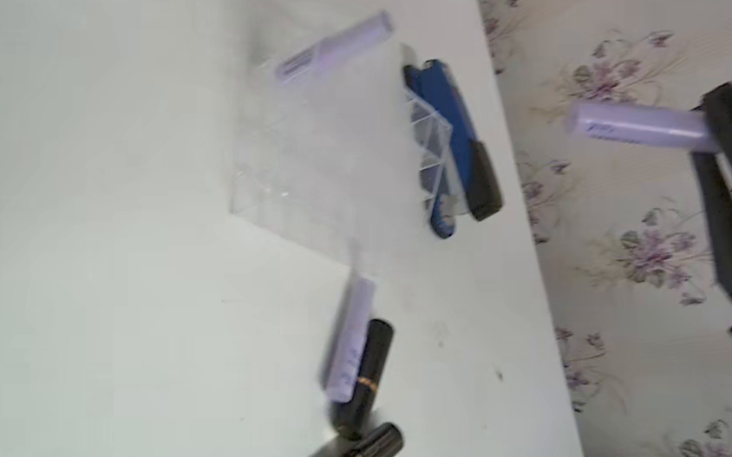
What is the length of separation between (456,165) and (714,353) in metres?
0.42

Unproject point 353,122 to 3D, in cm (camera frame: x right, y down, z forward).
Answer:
(-1.3, -8.2, 47.3)

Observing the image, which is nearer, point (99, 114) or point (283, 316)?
point (99, 114)

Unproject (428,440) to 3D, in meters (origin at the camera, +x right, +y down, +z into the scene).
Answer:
(0.044, 0.149, 0.468)

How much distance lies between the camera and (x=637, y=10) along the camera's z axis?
2.533 feet

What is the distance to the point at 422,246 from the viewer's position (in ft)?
1.72

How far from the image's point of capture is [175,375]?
0.957 ft

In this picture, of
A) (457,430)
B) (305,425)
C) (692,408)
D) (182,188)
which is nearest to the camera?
(182,188)

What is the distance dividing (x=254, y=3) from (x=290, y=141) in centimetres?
9.7

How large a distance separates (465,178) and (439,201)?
0.03 metres

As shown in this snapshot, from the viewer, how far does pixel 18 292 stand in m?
0.23

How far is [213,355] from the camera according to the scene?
0.31 m

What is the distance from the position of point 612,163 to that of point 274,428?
2.013 ft

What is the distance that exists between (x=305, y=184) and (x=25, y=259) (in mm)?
201

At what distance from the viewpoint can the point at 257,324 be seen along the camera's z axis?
344 millimetres

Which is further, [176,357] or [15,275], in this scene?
[176,357]

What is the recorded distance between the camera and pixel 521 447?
23.44 inches

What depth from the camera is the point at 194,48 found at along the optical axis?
0.34 m

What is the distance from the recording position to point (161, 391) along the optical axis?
28.4cm

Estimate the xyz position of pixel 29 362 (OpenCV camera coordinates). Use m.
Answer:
(-0.142, 0.052, 0.234)

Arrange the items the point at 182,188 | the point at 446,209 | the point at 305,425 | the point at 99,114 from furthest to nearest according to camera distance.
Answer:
1. the point at 446,209
2. the point at 305,425
3. the point at 182,188
4. the point at 99,114

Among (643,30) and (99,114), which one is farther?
(643,30)

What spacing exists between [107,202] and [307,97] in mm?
189
